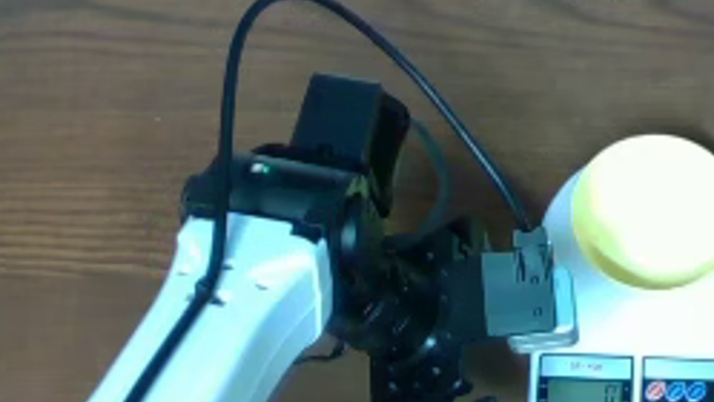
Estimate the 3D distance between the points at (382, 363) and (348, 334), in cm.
6.0
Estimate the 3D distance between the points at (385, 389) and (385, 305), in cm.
7.2
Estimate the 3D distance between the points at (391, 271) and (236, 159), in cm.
12.6
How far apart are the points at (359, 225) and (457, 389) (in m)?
0.145
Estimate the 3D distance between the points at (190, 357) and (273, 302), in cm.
5.1
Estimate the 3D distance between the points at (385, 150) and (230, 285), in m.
0.178
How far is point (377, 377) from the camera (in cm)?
76.8
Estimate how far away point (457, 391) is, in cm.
73.6
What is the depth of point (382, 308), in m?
0.706
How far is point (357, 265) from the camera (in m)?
0.625
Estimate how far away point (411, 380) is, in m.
0.752
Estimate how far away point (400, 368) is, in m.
0.760
